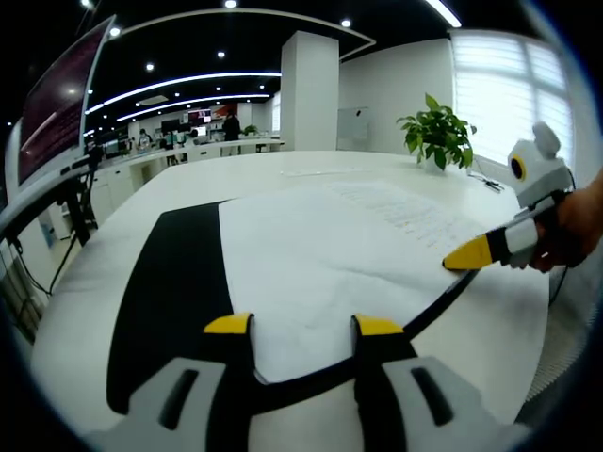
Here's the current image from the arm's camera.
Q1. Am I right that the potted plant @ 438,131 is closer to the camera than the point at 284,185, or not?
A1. No

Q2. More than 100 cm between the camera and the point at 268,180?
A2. No

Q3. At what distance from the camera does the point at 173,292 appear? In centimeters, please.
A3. 13.5 cm

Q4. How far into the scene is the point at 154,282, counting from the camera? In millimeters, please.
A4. 140 mm

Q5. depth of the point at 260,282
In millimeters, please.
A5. 152 mm

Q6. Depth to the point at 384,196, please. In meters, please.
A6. 0.333 m

